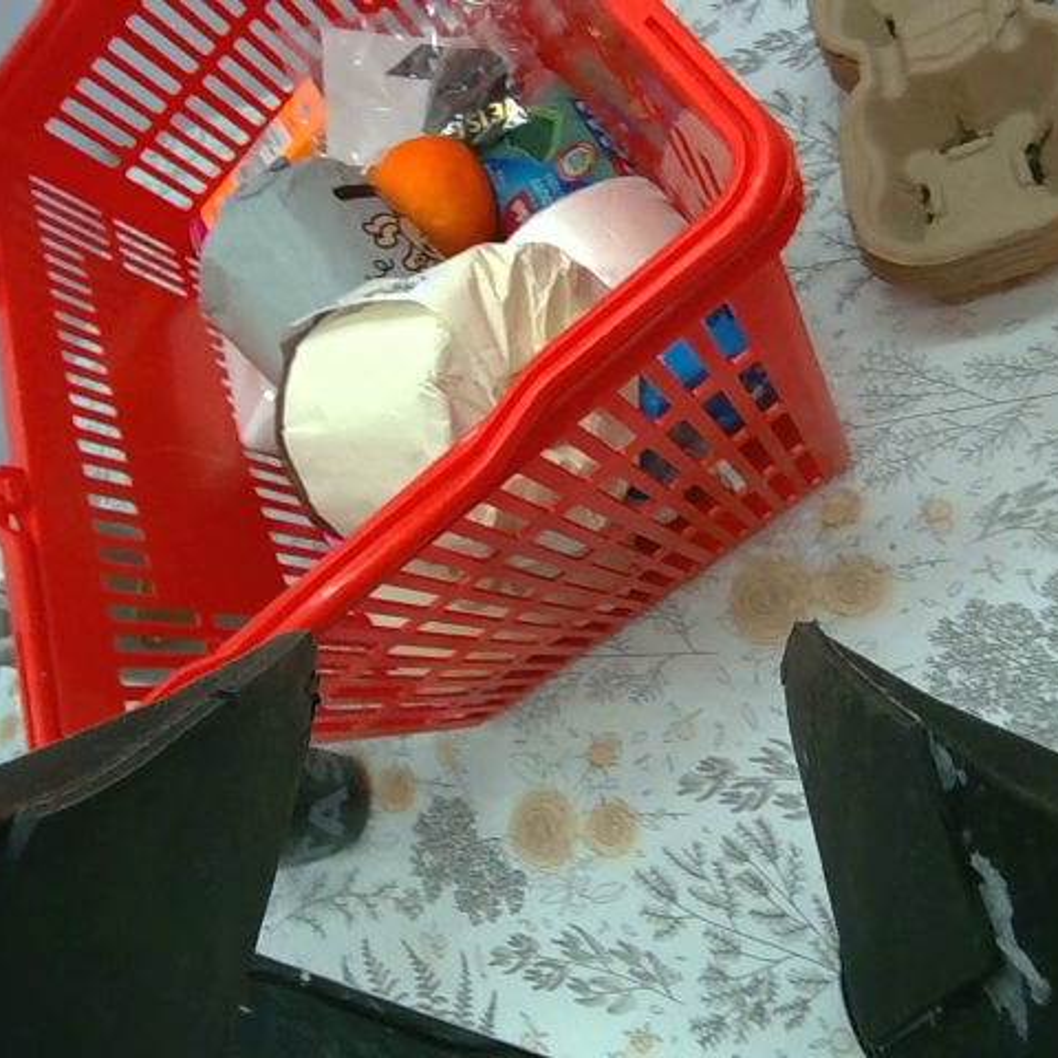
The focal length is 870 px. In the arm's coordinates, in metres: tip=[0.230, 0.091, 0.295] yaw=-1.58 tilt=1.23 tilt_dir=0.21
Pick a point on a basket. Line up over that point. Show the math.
Basket: pixel (164, 549)
Where the gripper would land: (899, 743)
Offset right in the picture ≈ -0.285 m
Offset up in the picture ≈ 0.089 m
Picture right, in the arm's axes = (cos(yaw), sin(yaw)) = (cos(-1.58), sin(-1.58)) = (-0.009, -1.000)
Picture up, in the arm's axes = (-sin(yaw), cos(yaw)) = (1.000, -0.009)
Move = offset right × picture right + offset up × picture up = -0.285 × (-0.009, -1.000) + 0.089 × (1.000, -0.009) = (0.092, 0.284) m
Goal = tip + move = (0.230, 0.091) + (0.092, 0.284) = (0.322, 0.375) m
Length of the move = √(0.092² + 0.284²) = 0.299 m
Lined up to begin with (within 0.02 m)? 0.299 ≥ 0.02, so no
